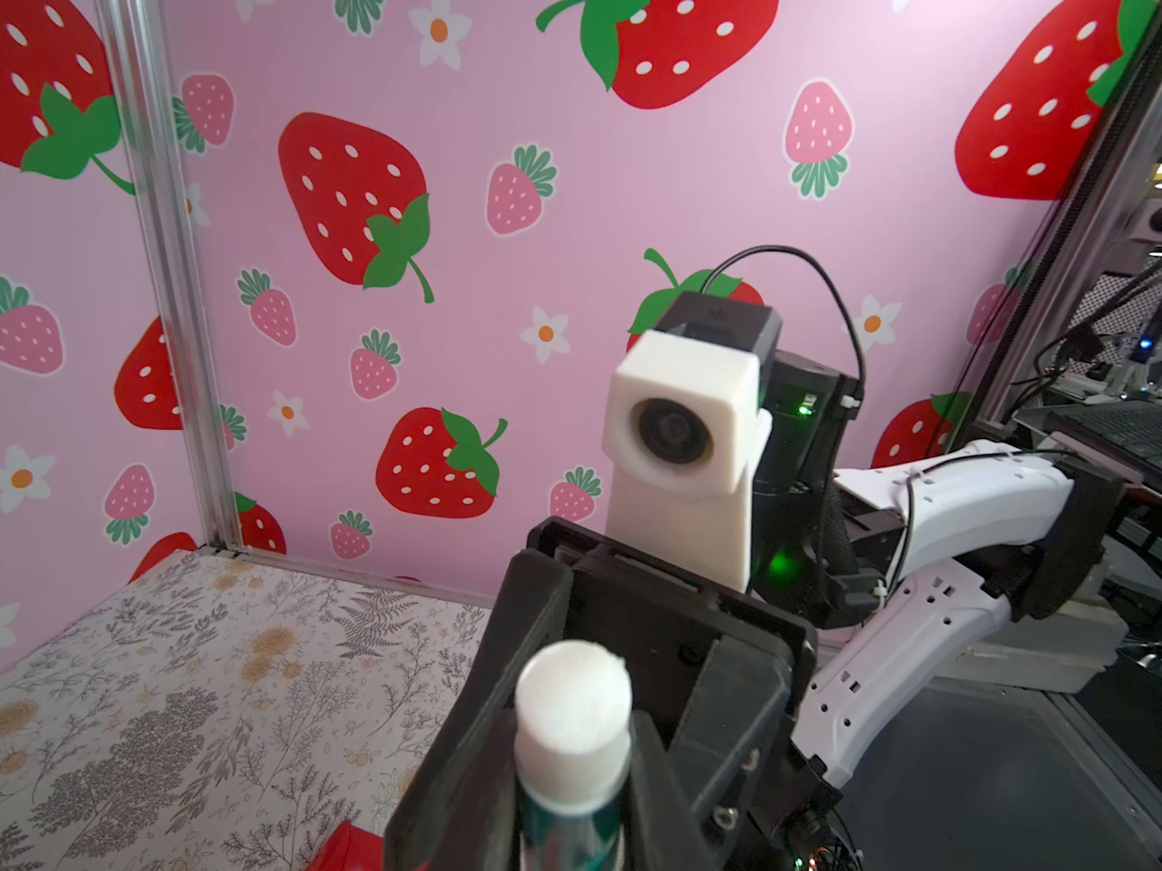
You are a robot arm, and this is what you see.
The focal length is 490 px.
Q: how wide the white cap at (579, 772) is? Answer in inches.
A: ~0.6 in
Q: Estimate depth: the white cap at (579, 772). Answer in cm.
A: ~6.6 cm
